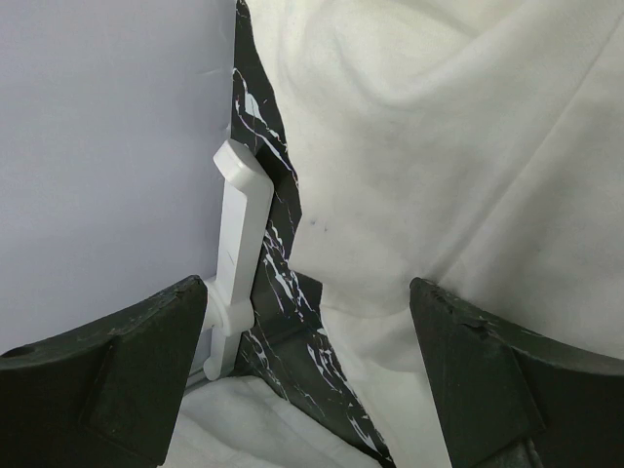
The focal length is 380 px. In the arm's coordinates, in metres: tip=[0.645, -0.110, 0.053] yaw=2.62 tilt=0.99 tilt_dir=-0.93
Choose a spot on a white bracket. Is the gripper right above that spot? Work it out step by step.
White bracket: at (248, 190)
Where the gripper would land: (358, 266)
Offset right in the picture ≈ -0.090 m
Offset up in the picture ≈ 0.004 m
Picture right, in the arm's axes = (cos(yaw), sin(yaw)) = (cos(2.62), sin(2.62)) = (-0.867, 0.498)
Picture up, in the arm's axes = (-sin(yaw), cos(yaw)) = (-0.498, -0.867)
Move = offset right · picture right + offset up · picture up = -0.090 · (-0.867, 0.498) + 0.004 · (-0.498, -0.867) = (0.076, -0.048) m
New position = tip + move = (0.645, -0.110) + (0.076, -0.048) = (0.721, -0.158) m
Distance to move = √(0.076² + (-0.048)²) = 0.090 m
Lined up (within 0.02 m)? 0.090 ≥ 0.02, so no
